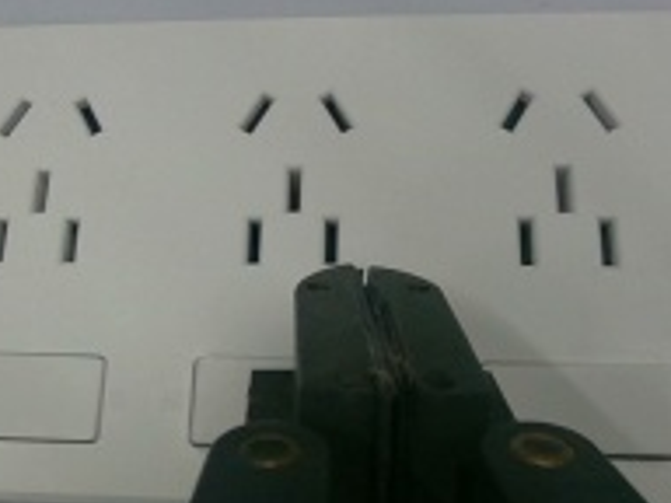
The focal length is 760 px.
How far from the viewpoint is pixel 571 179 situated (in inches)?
4.99

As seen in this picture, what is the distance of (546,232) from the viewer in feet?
0.41

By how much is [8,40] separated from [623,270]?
116 millimetres

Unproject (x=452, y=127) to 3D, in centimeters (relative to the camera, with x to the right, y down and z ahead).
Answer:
(2.0, -2.1, 13.1)

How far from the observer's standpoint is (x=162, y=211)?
128 mm

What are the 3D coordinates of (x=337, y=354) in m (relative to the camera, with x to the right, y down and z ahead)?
(0.000, 0.011, 0.078)

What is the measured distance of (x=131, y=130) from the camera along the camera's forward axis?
0.436 feet

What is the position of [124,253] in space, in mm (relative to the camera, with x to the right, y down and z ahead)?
(-35, 0, 125)

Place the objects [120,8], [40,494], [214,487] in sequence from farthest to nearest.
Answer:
[120,8] > [40,494] > [214,487]

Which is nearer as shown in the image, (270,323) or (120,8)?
(270,323)

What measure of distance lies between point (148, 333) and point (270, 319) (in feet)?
0.07

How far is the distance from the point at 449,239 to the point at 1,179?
78 mm

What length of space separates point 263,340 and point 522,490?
2.48 inches

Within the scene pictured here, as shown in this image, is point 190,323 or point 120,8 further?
point 120,8

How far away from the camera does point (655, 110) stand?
13.0 centimetres

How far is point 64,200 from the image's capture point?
0.13 m

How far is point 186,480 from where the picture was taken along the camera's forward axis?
11.3 cm

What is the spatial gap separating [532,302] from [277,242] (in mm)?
42

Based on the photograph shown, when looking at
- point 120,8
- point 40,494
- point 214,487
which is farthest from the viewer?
point 120,8

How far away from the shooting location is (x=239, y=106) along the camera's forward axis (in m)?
0.13

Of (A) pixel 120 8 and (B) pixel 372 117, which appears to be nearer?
(B) pixel 372 117

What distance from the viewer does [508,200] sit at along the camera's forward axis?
0.413ft

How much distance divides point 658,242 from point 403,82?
4.9cm
